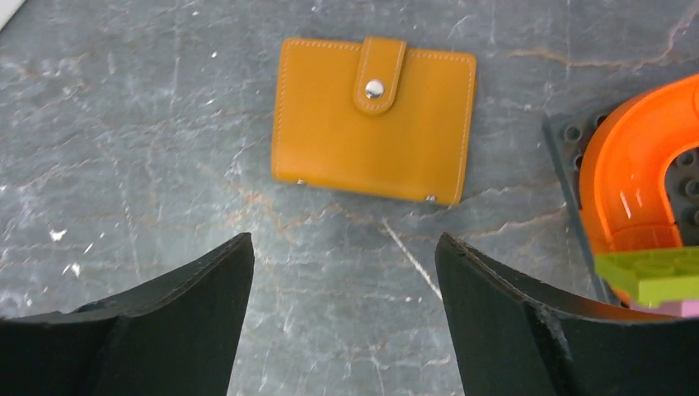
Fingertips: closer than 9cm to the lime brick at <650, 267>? no
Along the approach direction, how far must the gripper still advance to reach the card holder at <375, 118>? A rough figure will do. Around 0.07m forward.
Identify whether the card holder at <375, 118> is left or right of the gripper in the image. Confirmed: right.
